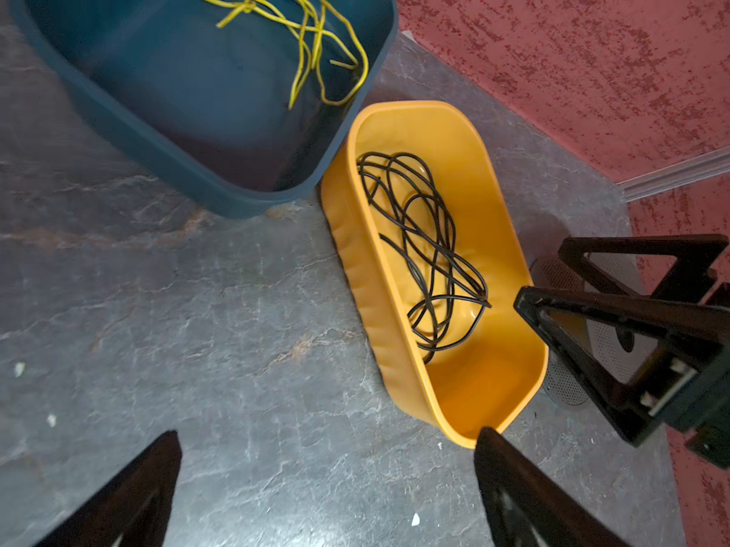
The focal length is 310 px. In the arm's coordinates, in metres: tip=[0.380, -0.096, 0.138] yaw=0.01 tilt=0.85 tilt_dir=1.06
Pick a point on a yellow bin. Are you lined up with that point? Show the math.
Yellow bin: pixel (478, 382)
Spot straight below the gripper: (228, 398)
Offset right in the image ~ 0.214 m
Offset up in the image ~ 0.001 m
Image right, in the arm's axes = (cos(yaw), sin(yaw)) = (cos(0.01), sin(0.01)) = (1.000, 0.010)
Image up, in the arm's axes = (-sin(yaw), cos(yaw)) = (-0.010, 1.000)
Move = offset right * image right + offset up * image up = 0.214 * (1.000, 0.010) + 0.001 * (-0.010, 1.000) = (0.214, 0.003) m
New position = tip + move = (0.380, -0.096) + (0.214, 0.003) = (0.594, -0.093) m
Distance to move = sqrt(0.214**2 + 0.003**2) = 0.214 m
Lined up (within 0.02 m)? 0.214 >= 0.02, so no
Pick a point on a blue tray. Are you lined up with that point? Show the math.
Blue tray: pixel (177, 86)
Spot straight below the gripper: (228, 398)
Offset right in the image ~ -0.050 m
Offset up in the image ~ 0.198 m
Image right, in the arm's axes = (cos(yaw), sin(yaw)) = (cos(0.01), sin(0.01)) = (1.000, 0.010)
Image up, in the arm's axes = (-sin(yaw), cos(yaw)) = (-0.010, 1.000)
Move = offset right * image right + offset up * image up = -0.050 * (1.000, 0.010) + 0.198 * (-0.010, 1.000) = (-0.052, 0.198) m
New position = tip + move = (0.380, -0.096) + (-0.052, 0.198) = (0.328, 0.102) m
Distance to move = sqrt((-0.052)**2 + 0.198**2) = 0.205 m
Lined up (within 0.02 m)? 0.205 >= 0.02, so no
